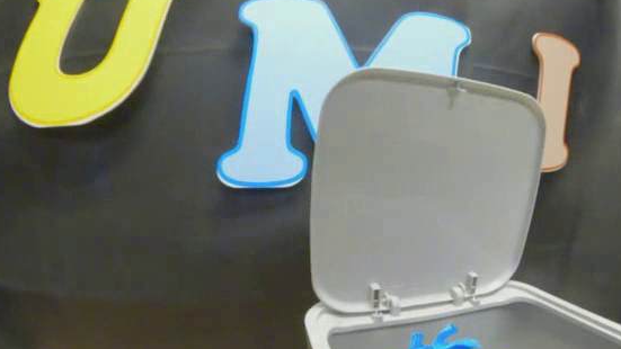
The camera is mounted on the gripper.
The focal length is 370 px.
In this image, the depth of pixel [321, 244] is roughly 248 millimetres.
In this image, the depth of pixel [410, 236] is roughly 259 millimetres.
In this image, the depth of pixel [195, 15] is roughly 459 millimetres.
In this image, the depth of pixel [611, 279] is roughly 523 millimetres.
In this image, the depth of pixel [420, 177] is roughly 253 millimetres.
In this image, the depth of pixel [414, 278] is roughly 264 millimetres.
